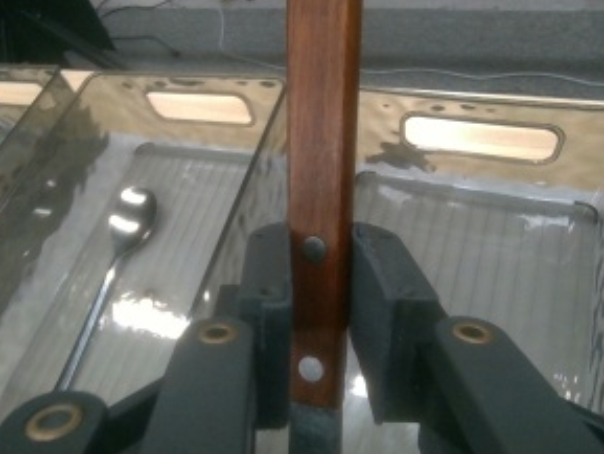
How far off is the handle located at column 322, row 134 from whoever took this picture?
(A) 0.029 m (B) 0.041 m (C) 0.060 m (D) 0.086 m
(D) 0.086 m
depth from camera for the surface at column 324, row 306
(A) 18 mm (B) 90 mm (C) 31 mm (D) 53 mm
(B) 90 mm
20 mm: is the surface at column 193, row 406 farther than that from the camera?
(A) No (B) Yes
(B) Yes
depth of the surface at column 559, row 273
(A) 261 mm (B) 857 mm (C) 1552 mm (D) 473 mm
(A) 261 mm
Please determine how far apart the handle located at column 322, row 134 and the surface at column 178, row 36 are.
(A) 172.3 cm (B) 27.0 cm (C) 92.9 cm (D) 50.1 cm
(A) 172.3 cm
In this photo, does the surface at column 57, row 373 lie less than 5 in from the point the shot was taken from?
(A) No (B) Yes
(A) No
